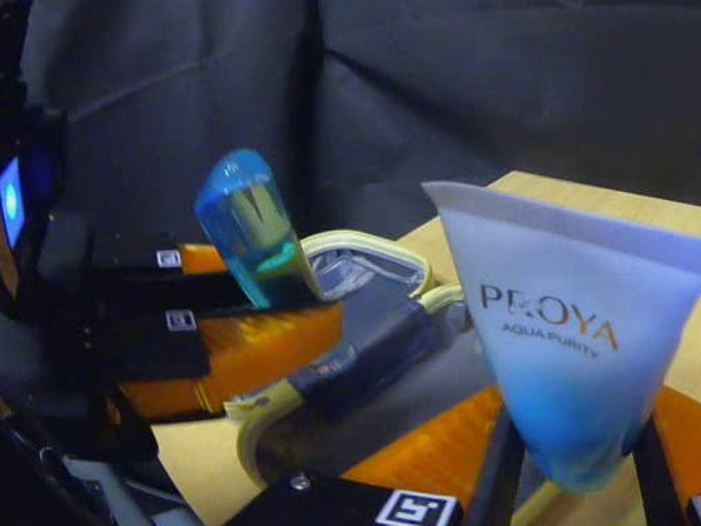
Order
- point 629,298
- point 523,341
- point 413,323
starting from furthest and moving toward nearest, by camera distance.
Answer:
point 413,323 > point 523,341 > point 629,298

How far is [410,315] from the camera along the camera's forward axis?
1.314 feet

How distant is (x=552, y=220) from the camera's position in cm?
7.1

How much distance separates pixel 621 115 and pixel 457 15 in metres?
0.309

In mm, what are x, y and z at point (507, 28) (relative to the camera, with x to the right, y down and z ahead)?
(188, -363, 500)

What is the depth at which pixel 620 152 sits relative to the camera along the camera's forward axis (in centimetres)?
48.7

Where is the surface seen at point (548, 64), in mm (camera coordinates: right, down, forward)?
(243, -298, 483)

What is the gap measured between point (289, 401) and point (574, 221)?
32.4cm

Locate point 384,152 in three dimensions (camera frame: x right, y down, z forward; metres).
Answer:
(0.062, -0.248, 0.873)

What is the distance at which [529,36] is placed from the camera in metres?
0.480

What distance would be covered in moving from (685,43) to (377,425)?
1.758 feet

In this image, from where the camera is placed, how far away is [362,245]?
0.543 meters

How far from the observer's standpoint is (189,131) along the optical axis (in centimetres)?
91.4

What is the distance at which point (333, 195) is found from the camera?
1.060 meters

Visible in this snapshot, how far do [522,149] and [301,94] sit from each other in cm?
54.1

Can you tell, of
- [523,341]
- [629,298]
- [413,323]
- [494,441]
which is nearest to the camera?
[629,298]

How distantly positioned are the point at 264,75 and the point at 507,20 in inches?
22.27

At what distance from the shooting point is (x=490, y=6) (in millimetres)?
499

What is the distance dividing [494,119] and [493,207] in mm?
634

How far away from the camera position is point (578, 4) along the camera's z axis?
38.8 cm

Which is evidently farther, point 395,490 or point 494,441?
point 494,441

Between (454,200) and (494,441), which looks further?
(494,441)

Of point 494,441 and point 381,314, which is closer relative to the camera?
point 494,441
